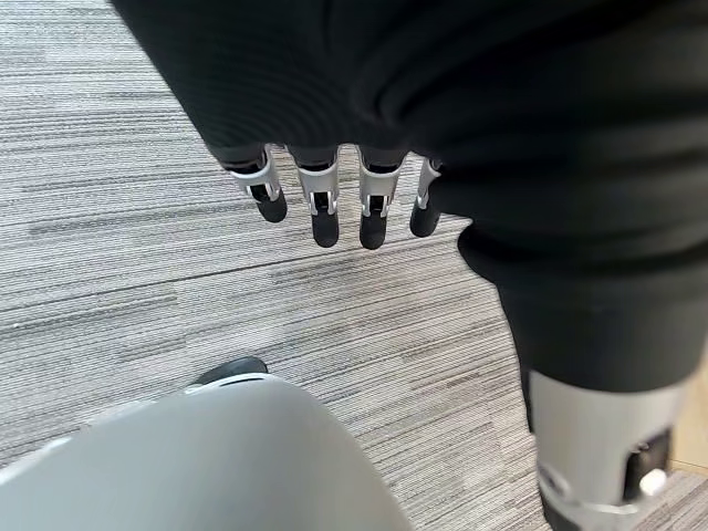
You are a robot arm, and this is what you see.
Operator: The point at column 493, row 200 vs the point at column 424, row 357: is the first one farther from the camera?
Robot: No
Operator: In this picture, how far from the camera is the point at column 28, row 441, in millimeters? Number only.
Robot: 478
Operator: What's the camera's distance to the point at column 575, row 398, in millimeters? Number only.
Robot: 72
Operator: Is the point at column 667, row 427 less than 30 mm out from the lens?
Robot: No
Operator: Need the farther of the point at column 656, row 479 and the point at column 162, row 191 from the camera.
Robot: point at column 162, row 191
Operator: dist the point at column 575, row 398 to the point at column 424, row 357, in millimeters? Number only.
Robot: 592
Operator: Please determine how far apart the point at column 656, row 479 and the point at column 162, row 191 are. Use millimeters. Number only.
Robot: 720
